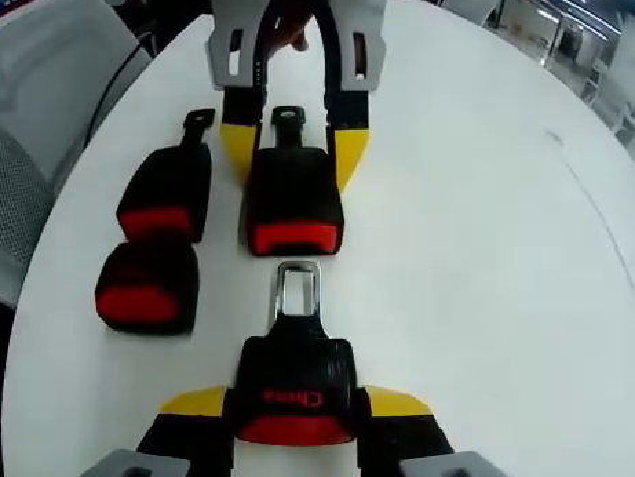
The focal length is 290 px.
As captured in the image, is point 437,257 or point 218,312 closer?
point 218,312

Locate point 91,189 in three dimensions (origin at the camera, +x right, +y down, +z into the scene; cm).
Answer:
(-18.6, -4.7, 19.0)

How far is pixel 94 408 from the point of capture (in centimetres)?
9.9

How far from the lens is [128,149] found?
22.0 centimetres

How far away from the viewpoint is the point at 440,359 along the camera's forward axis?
0.14 metres

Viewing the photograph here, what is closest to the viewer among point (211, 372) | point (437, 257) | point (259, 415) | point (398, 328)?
point (259, 415)

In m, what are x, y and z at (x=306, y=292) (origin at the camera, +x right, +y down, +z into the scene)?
(-0.005, 0.028, 0.148)

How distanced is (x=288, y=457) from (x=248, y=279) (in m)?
0.10

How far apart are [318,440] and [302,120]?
22.2cm

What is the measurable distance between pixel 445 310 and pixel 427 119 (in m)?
0.22

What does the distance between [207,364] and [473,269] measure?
0.17 m

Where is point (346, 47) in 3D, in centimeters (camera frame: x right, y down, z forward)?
(1.9, -10.3, 13.3)

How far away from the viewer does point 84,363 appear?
11.2 centimetres

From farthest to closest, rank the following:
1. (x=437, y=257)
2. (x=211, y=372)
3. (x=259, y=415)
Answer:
(x=437, y=257) > (x=211, y=372) > (x=259, y=415)

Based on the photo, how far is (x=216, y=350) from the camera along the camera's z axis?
13.0cm

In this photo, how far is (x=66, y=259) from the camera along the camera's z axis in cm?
14.9

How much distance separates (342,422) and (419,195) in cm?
16.7

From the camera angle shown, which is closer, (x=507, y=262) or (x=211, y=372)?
(x=211, y=372)

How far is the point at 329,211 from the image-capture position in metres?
0.15

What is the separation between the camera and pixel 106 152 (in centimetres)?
21.9

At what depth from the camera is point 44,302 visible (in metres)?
0.13

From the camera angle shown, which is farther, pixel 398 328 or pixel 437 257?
pixel 437 257

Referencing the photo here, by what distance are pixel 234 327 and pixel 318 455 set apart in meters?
0.08
